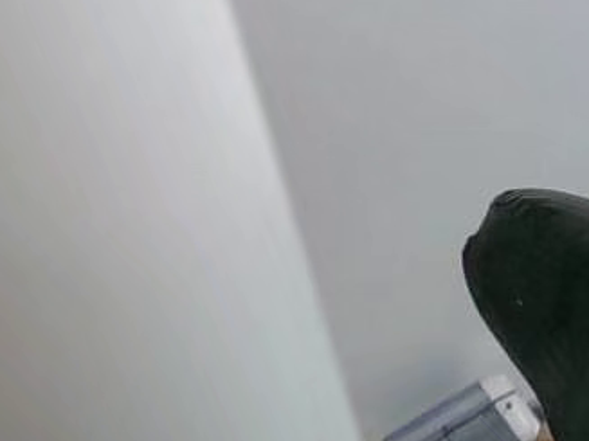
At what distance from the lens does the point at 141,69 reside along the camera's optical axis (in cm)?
6.3

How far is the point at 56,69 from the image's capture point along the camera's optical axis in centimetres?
5.8

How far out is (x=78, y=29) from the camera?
0.059m

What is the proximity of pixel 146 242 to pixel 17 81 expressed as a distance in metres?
0.017

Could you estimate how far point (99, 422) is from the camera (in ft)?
0.183

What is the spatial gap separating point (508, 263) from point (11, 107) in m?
0.064

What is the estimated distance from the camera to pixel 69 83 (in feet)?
0.191

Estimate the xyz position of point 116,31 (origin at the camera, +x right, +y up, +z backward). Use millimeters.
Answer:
(-15, 16, -61)

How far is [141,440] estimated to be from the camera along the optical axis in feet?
0.185

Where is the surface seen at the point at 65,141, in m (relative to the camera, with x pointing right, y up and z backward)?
(-0.019, 0.007, -0.058)

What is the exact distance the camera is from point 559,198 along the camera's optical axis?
0.311 feet

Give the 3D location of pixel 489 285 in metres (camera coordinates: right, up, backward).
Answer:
(0.025, -0.008, -0.100)

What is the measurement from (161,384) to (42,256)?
0.014 meters

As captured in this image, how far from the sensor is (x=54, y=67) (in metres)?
0.058

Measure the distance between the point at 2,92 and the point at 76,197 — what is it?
0.010 m

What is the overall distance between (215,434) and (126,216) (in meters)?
0.019

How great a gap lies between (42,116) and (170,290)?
0.018 m

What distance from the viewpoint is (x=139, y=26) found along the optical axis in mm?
63
